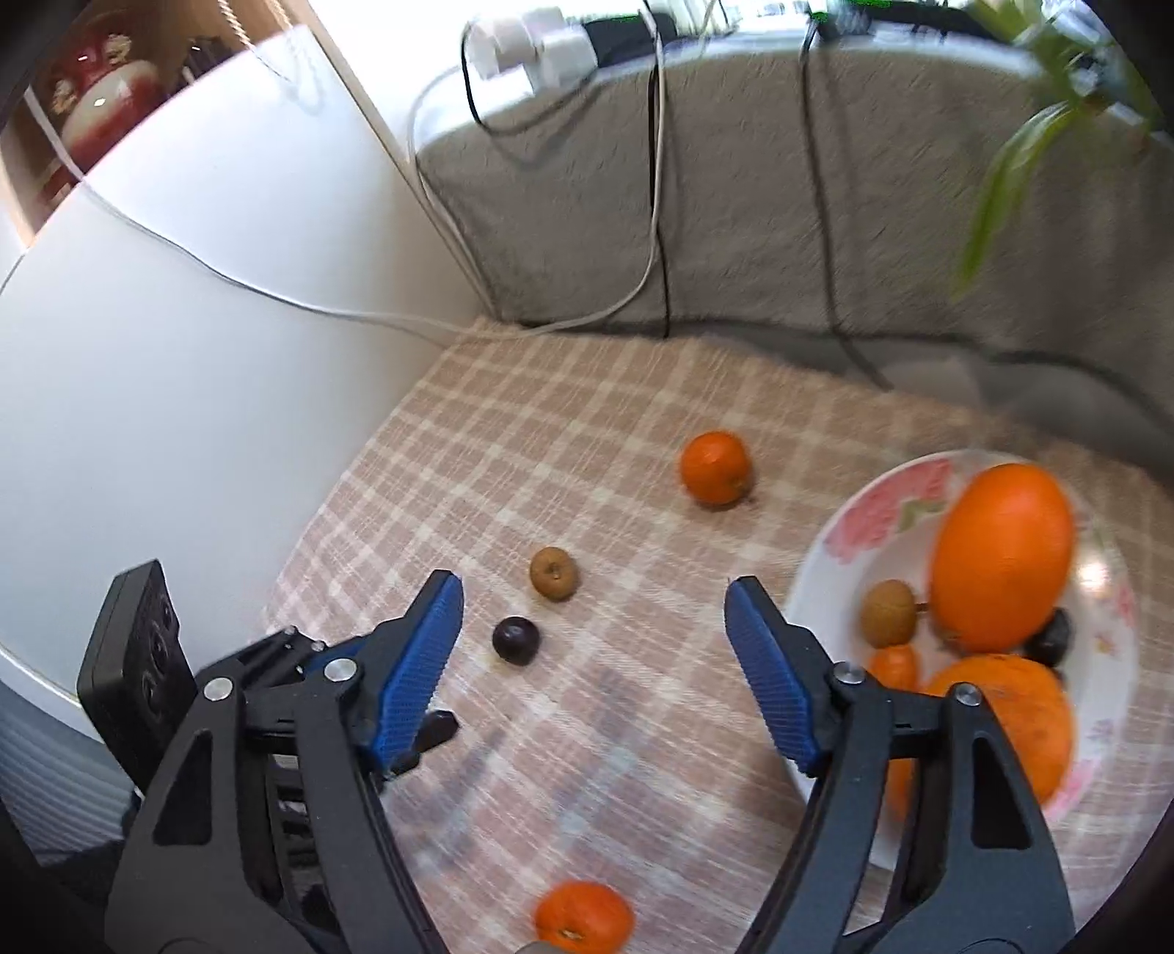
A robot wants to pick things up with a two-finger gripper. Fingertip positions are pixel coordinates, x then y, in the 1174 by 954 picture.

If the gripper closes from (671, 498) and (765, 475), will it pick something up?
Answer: Yes

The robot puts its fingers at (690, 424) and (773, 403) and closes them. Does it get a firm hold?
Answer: No

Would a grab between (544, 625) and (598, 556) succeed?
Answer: No

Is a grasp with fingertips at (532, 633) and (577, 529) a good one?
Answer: No

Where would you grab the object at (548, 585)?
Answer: [[528, 608], [586, 546]]

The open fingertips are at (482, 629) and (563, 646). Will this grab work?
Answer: Yes

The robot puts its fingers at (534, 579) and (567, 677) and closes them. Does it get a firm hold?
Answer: No

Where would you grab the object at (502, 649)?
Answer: [[470, 644], [575, 636]]

